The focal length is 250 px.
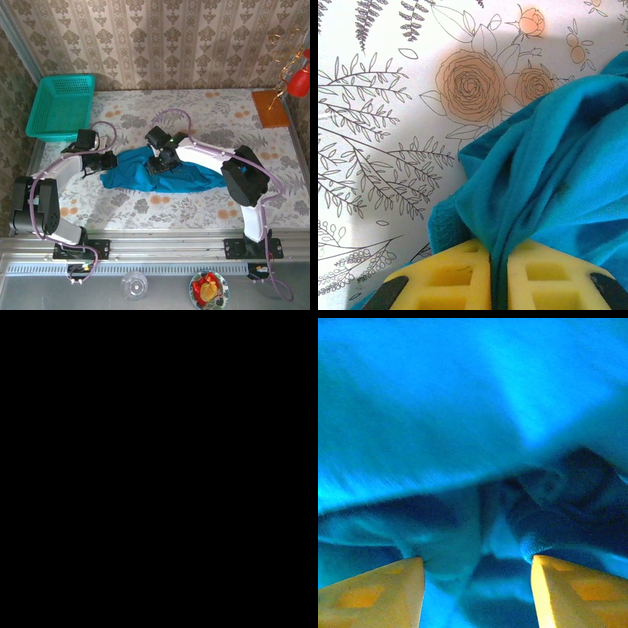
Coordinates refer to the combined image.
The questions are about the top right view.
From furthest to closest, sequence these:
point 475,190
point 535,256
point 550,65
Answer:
point 550,65, point 475,190, point 535,256

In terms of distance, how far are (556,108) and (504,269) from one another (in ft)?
0.191

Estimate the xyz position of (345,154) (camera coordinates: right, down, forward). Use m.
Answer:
(-0.058, 0.000, 0.120)

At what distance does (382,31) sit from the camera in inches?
4.81

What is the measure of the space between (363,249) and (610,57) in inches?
7.73

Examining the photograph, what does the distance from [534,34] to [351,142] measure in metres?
0.119

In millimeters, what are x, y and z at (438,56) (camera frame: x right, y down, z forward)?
(-18, -51, 132)

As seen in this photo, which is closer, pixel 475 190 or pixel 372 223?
pixel 475 190

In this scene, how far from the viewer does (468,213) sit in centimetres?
9.2

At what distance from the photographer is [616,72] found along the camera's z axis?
16.3 cm

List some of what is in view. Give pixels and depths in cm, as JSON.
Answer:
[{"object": "t-shirt", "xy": [596, 162], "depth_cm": 7.9}]

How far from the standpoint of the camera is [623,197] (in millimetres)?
86

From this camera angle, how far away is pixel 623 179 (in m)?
0.082

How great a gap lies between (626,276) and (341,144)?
14.5 cm

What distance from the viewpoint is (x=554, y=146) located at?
0.279 feet

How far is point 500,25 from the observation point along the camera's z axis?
14.3 centimetres

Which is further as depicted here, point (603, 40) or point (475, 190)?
point (603, 40)

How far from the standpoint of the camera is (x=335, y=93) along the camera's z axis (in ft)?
0.384
